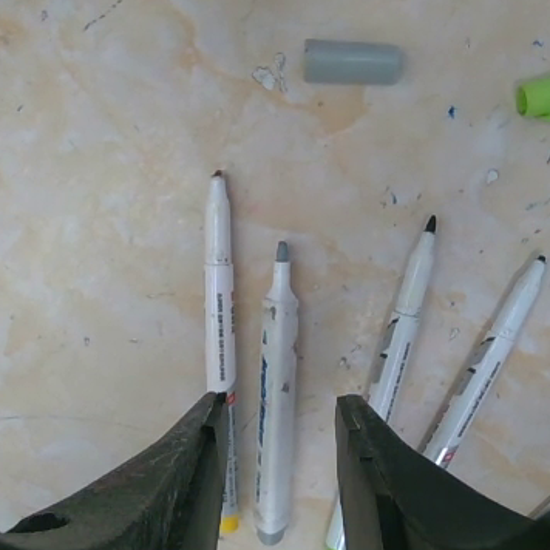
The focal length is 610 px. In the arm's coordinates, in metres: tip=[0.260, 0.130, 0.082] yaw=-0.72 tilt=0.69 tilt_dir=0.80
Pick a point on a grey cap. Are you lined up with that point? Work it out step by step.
Grey cap: at (332, 62)
Spot straight below the gripper: (279, 345)
Gap right in the picture ≈ 0.017 m
Gap up in the picture ≈ 0.092 m
Picture right, in the arm's axes = (cos(yaw), sin(yaw)) = (cos(-0.72), sin(-0.72)) = (0.752, -0.659)
Picture up, in the arm's axes = (-sin(yaw), cos(yaw)) = (0.659, 0.752)
Move = gap right · picture right + gap up · picture up = 0.017 · (0.752, -0.659) + 0.092 · (0.659, 0.752) = (0.073, 0.058) m
Goal = tip + move = (0.260, 0.130) + (0.073, 0.058) = (0.333, 0.188) m
Length of the move = √(0.073² + 0.058²) = 0.093 m
Lined up (within 0.02 m)? 0.093 ≥ 0.02, so no
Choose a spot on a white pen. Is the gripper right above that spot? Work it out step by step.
White pen: at (487, 360)
Spot straight below the gripper: (279, 345)
Gap right in the picture ≈ 0.073 m
Gap up in the picture ≈ -0.005 m
Picture right, in the arm's axes = (cos(yaw), sin(yaw)) = (cos(-0.72), sin(-0.72)) = (0.752, -0.659)
Picture up, in the arm's axes = (-sin(yaw), cos(yaw)) = (0.659, 0.752)
Move = gap right · picture right + gap up · picture up = 0.073 · (0.752, -0.659) + (-0.005) · (0.659, 0.752) = (0.052, -0.052) m
Goal = tip + move = (0.260, 0.130) + (0.052, -0.052) = (0.312, 0.078) m
Length of the move = √(0.052² + (-0.052)²) = 0.074 m
Lined up (within 0.02 m)? 0.074 ≥ 0.02, so no
